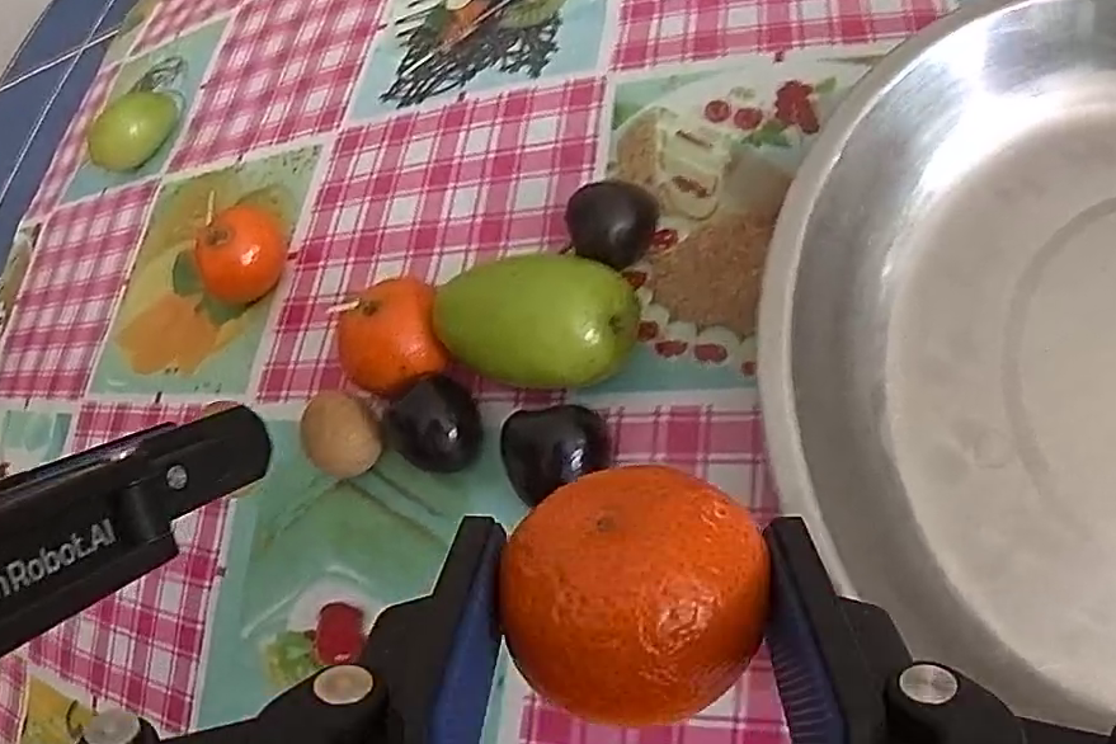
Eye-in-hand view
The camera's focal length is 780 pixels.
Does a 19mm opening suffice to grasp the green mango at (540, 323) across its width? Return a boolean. False
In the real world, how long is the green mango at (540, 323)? The overall length of the green mango at (540, 323) works out to 56mm.
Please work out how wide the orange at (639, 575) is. The breadth of the orange at (639, 575) is about 36mm.
